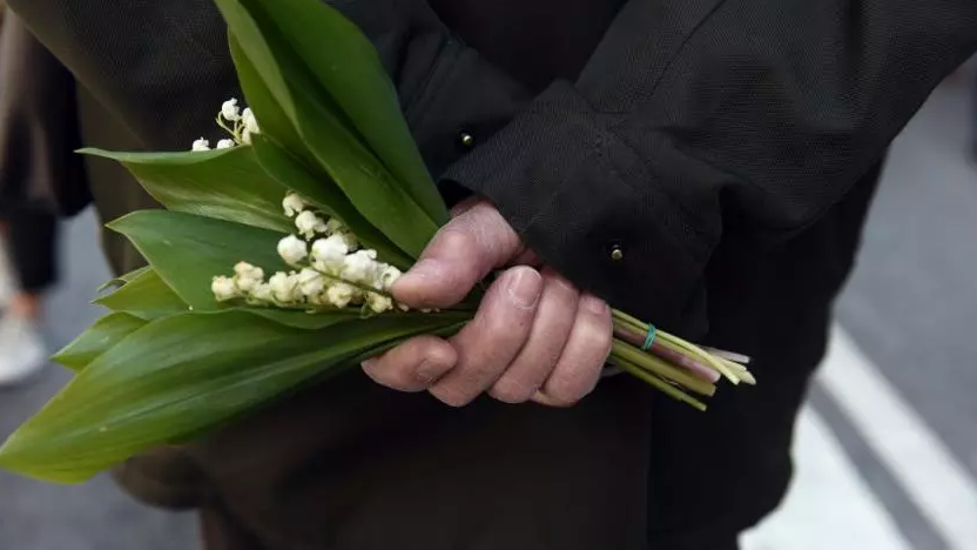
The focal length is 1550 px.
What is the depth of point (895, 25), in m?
0.734
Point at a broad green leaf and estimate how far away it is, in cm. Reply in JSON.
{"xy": [180, 386], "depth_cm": 70.3}
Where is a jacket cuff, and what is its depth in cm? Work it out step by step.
Location: (593, 209)
Opposite edges: (506, 127), (706, 324)
Span in the image = sqrt((706 - 506)^2 + (324 - 127)^2) = 281 px
True span: about 13.2 cm
Distance from the camera = focal length * true span / span in the image = 1550 * 13.2 / 281 = 72.8 cm
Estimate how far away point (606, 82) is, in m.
0.743
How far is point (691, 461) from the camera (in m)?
0.889
